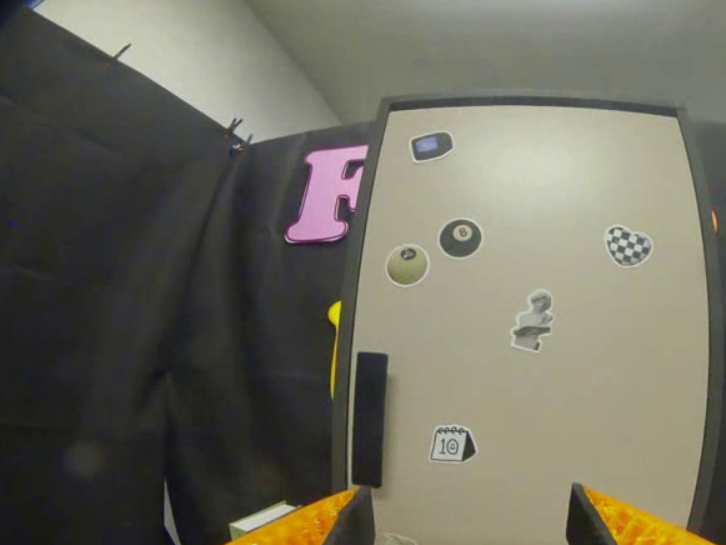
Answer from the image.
[INFO] estimated 3D distance, the shoe cabinet near <535, 393> to the dark vertical handle near <370, 420>: 0.15m
[INFO] nearest to cam (pixel <239, 210>|the dark vertical handle near <370, 420>): The dark vertical handle near <370, 420>
[INFO] the shoe cabinet near <535, 393> observed depth: 0.32m
[INFO] camera-to-pixel <225, 139> distance: 1.42m
